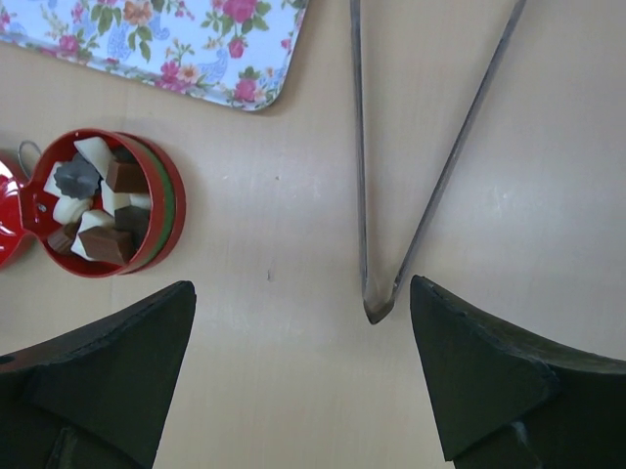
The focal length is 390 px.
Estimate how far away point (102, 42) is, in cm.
30.1
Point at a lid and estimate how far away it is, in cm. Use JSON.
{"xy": [14, 236], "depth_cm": 31.6}
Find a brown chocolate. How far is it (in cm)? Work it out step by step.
Pixel: (108, 244)
Edge pixels: (80, 239), (135, 250)
Size in pixels = √((135 - 80)² + (250 - 239)²) = 56 px
Actual size ≈ 3.9 cm
Depth = focal length × actual size / size in pixels = 390 × 3.9 / 56 = 27.2 cm
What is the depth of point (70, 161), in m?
0.284
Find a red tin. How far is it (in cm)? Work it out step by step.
Pixel: (26, 205)
Edge pixels: (92, 129), (92, 277)
Size in pixels = 277 - 129 = 148 px
Actual size ≈ 10.7 cm
Depth = focal length × actual size / size in pixels = 390 × 10.7 / 148 = 28.2 cm
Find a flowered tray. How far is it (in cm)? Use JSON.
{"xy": [218, 51], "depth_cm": 27.8}
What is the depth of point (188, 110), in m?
0.290
